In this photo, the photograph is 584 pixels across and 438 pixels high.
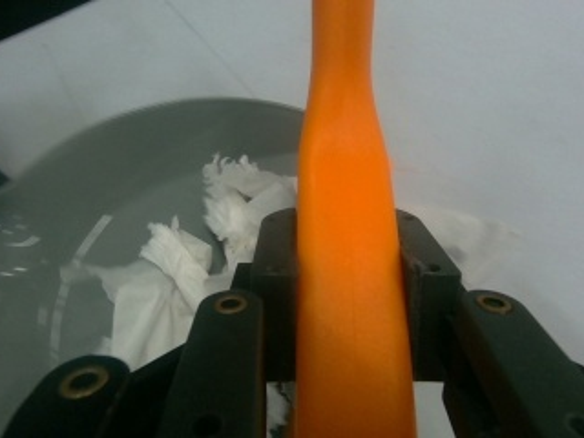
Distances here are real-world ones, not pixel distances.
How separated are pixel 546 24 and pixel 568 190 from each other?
0.110 metres

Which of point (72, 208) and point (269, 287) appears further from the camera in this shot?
point (72, 208)

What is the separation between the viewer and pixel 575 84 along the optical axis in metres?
0.191

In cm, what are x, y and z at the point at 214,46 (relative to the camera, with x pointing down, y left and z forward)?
(-11.0, 4.9, 25.2)

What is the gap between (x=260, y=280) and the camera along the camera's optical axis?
77mm

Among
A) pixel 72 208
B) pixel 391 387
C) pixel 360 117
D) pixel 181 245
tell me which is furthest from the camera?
pixel 72 208

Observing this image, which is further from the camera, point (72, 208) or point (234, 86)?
point (234, 86)

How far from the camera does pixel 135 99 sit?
0.239 meters

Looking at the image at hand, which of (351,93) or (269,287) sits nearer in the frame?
(269,287)

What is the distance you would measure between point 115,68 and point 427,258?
0.249 metres

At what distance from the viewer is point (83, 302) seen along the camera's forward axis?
17.7cm

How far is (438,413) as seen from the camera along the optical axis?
11.8 centimetres

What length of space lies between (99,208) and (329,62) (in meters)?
0.147

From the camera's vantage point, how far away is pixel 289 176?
193mm

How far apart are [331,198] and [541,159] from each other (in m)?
0.134

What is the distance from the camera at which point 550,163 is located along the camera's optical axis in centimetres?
17.2

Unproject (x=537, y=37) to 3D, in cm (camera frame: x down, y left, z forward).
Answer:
(-9.9, -13.4, 21.1)

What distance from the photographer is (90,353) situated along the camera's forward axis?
6.49 inches

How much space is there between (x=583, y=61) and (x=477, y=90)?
0.056 meters

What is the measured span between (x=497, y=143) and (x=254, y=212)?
0.117 metres

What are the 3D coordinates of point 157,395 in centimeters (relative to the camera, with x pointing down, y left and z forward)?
(2.8, 2.2, 6.4)

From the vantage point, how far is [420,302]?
0.075 metres

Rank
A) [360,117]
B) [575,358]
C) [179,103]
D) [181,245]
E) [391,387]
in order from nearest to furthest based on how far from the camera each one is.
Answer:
[391,387] < [360,117] < [575,358] < [181,245] < [179,103]
